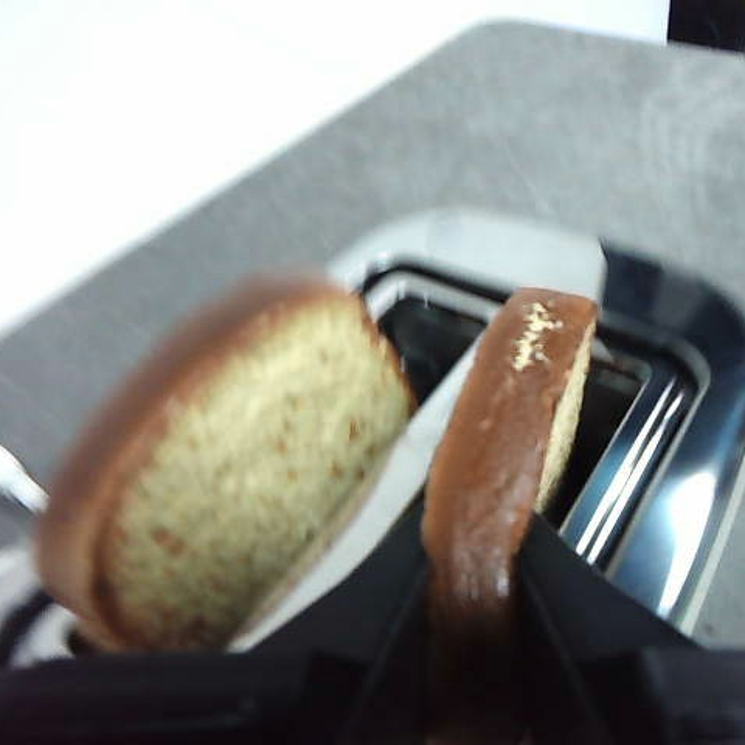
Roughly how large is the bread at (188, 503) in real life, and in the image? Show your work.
Actual size ≈ 10.1 cm
Opposite edges: (79, 617), (367, 317)
Apparent size = sqrt((367 - 79)^2 + (617 - 317)^2) = 416 px
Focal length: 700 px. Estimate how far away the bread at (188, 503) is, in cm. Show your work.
Depth = focal length * actual size / apparent size = 700 * 10.1 / 416 = 17.0 cm
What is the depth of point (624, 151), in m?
0.635
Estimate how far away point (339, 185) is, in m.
0.634
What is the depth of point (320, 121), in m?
0.718
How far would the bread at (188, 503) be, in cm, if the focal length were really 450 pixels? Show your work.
Depth = focal length * actual size / apparent size = 450 * 10.1 / 416 = 10.9 cm
